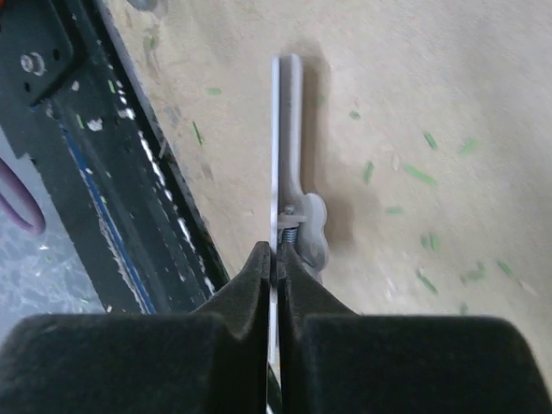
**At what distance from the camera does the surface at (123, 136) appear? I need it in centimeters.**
Somewhere near 21.8cm.

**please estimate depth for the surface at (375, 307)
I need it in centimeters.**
Its depth is about 17.3cm.

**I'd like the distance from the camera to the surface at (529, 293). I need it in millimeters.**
Looks like 139mm.

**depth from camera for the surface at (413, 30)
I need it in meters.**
I'd estimate 0.133m.

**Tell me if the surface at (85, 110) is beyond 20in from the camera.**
No.

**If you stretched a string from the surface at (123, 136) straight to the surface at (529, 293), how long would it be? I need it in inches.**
The distance is about 8.6in.

